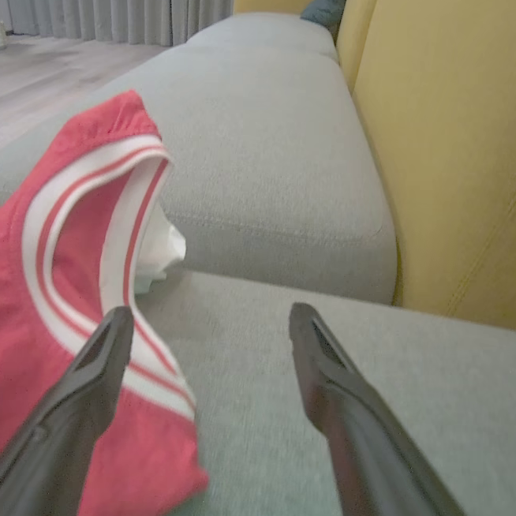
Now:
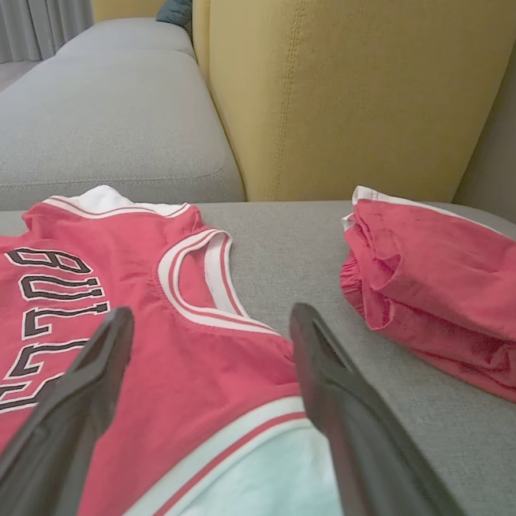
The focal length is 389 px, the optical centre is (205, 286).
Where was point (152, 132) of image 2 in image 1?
[289, 162]
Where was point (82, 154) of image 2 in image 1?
[193, 178]
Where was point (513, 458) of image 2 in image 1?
out of view
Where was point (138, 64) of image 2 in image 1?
[277, 65]
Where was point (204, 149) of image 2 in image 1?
[356, 198]
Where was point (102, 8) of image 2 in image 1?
out of view
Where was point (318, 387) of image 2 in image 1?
on the gripper
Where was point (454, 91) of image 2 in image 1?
out of view
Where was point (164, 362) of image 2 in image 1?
out of view
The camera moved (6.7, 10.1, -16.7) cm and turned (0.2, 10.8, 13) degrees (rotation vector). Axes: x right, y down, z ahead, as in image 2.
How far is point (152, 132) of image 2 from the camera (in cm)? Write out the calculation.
In image 1: (289, 162)
Lens distortion: small
Without the rotation = (289, 162) rotated by (-0.2, -10.8, -13) degrees = (186, 158)
Shift in x = 186 − 152 = 34 px
Pixels from centre = 186 − 205 = -19 px
Depth = (focal length × move right − pixels from centre × move ahead) / shift = (389 × 6.7 − (-19) × (-16.7)) / 34 = (2606.3 − 317.3) / 34 = 2289 / 34 = 67.3 cm
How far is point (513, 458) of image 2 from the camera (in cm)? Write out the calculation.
In image 1: out of view, so can't triangulate
Estimated depth ≈ 21.0 cm
